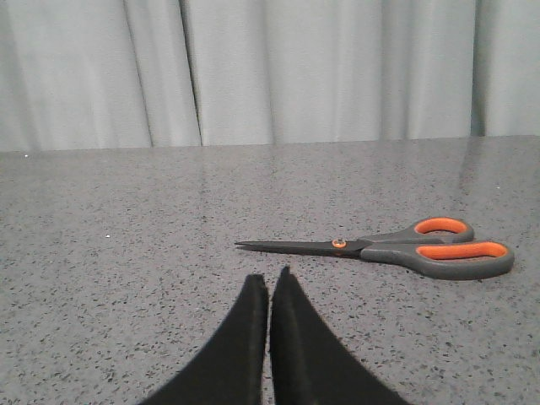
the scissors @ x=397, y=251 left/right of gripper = Right.
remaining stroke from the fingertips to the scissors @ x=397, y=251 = 169 mm.
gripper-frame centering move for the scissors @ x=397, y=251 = Right: 95 mm, down: 79 mm.
